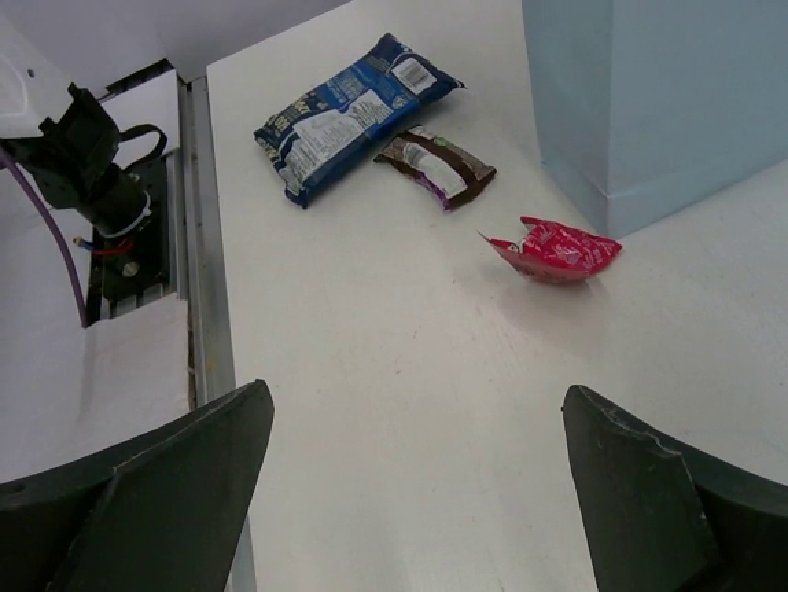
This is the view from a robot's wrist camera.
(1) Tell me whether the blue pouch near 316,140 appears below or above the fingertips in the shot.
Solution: The blue pouch near 316,140 appears above the fingertips in the shot.
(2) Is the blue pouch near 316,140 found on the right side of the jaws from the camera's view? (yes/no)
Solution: No
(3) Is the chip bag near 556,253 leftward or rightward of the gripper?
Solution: I'd say right.
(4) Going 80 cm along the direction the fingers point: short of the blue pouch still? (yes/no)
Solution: No
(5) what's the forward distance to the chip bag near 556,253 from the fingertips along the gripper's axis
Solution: Looks like 21.2 cm.
